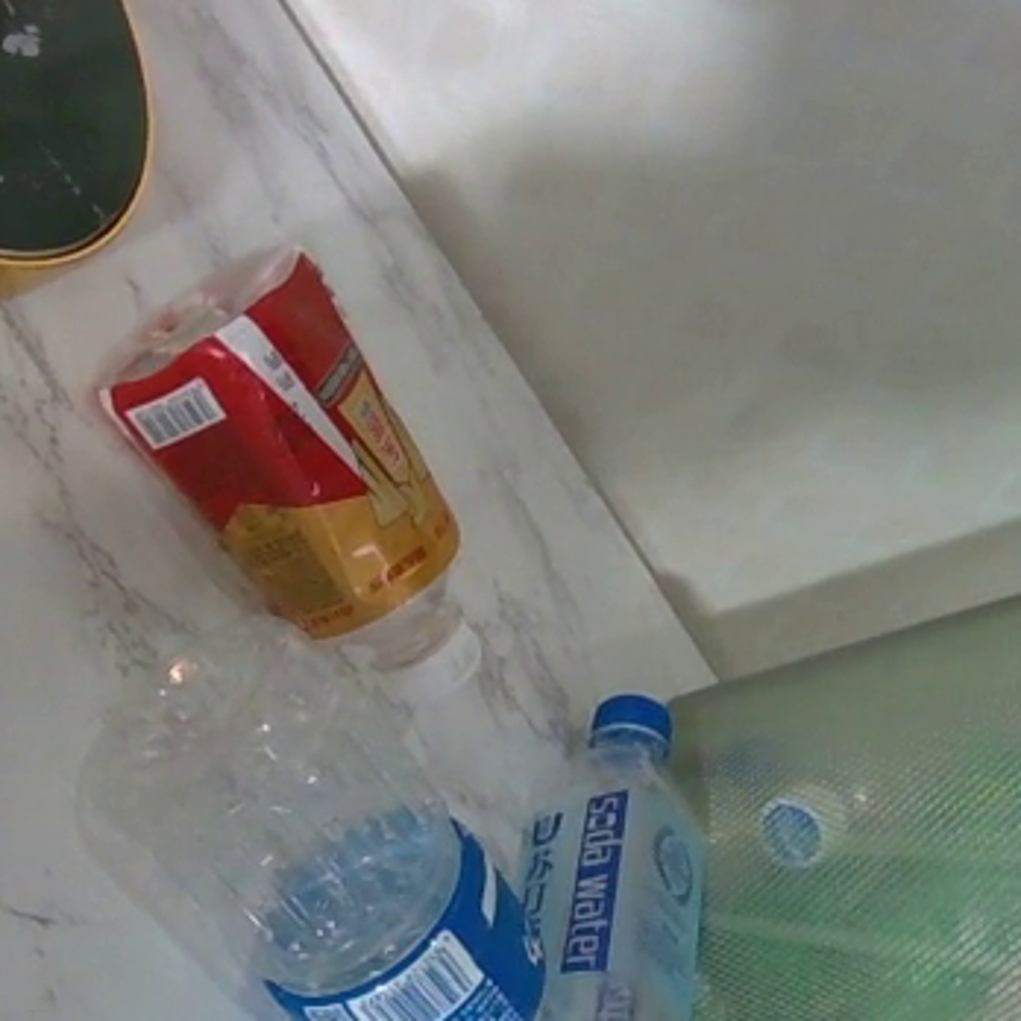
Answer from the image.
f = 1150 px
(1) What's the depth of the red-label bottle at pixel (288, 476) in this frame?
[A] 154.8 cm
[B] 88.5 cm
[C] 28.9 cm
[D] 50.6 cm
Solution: C
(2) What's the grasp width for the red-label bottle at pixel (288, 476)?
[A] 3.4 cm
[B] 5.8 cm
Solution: B
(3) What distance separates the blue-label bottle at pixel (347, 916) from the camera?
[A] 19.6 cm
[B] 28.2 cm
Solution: B
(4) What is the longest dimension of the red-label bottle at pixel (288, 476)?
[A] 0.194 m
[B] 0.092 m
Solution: B
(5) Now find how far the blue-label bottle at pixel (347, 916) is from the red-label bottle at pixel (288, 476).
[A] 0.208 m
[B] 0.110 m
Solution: B
